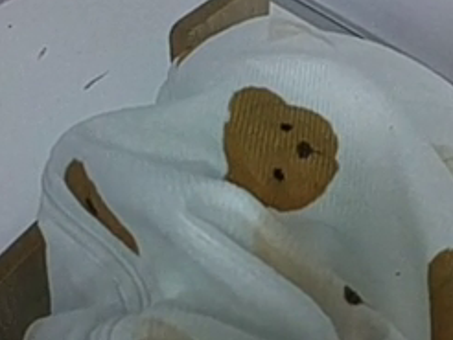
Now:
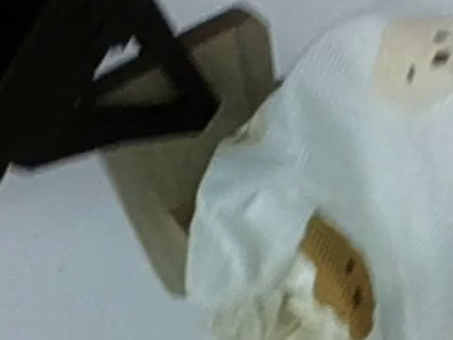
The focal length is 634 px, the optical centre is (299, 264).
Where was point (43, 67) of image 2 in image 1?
out of view
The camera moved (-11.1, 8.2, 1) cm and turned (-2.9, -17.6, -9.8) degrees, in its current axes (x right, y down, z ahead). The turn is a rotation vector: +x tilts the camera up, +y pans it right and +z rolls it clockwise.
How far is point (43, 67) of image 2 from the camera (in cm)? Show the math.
In image 1: out of view, so can't triangulate
Depth ≈ 13.6 cm
